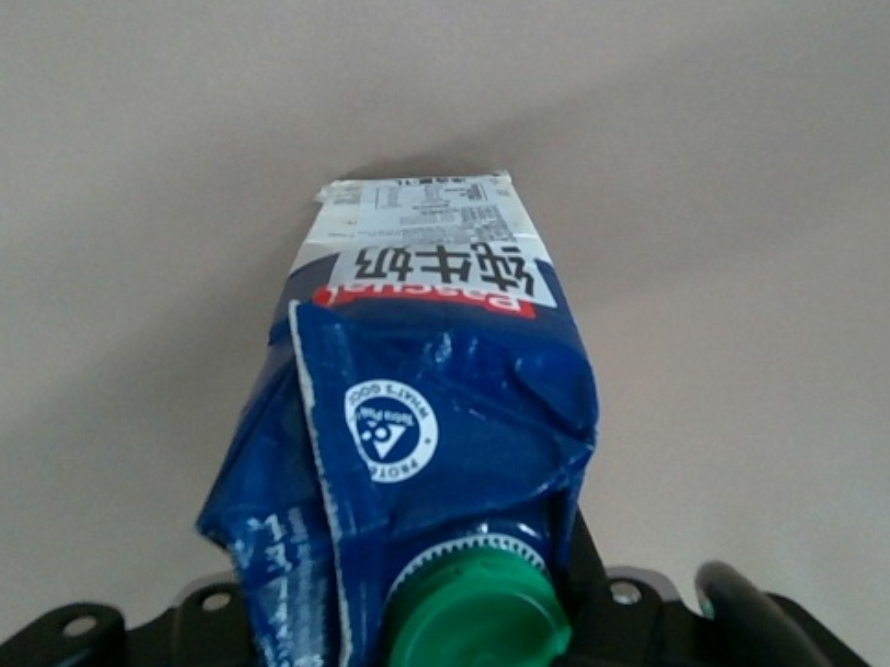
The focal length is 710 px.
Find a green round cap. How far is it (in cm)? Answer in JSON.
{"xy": [480, 629], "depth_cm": 10.8}
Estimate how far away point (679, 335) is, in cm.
32.9
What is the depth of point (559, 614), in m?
0.112
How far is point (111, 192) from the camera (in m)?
0.274
